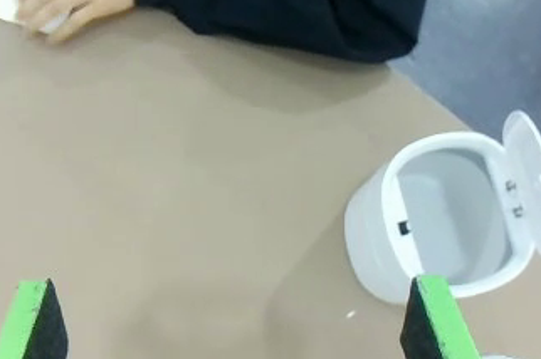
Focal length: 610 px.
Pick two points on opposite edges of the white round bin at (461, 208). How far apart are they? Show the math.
Physical size: about 13.3 cm
Edges: (430, 138), (476, 294)
Apparent size = sqrt((476 - 430)^2 + (294 - 138)^2) = 163 px
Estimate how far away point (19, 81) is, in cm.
59.6
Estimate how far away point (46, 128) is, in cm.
58.6
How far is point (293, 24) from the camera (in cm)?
59.0
